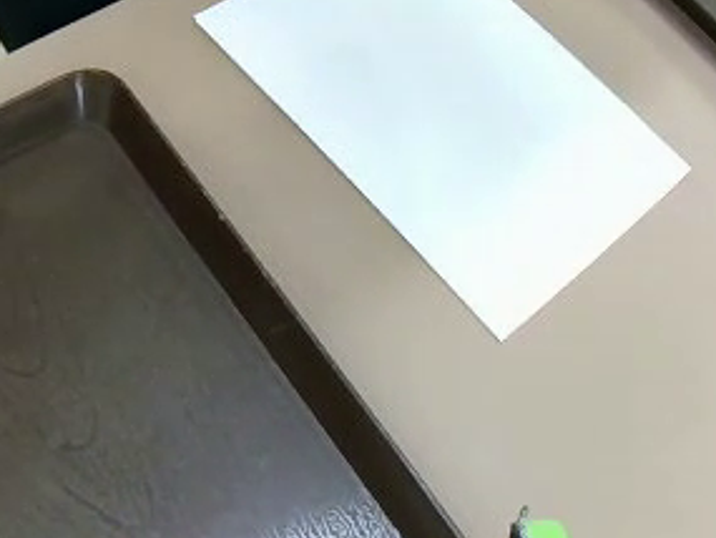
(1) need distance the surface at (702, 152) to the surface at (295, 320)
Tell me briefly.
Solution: The estimated distance from the surface at (295, 320) to the surface at (702, 152) is 34.5 centimeters.
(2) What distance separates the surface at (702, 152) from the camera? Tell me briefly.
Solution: Measured from the camera, the surface at (702, 152) is 63.4 centimeters away.
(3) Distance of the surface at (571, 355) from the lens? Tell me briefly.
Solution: The range from the camera to the surface at (571, 355) is 53.8 centimeters.
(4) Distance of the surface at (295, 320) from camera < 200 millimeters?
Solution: no
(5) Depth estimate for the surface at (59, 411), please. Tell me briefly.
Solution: Relative to the camera, the surface at (59, 411) sits at a depth of 45.9 centimeters.
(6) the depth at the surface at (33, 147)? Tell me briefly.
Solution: The surface at (33, 147) lies at roughly 52.7 centimeters from the camera.
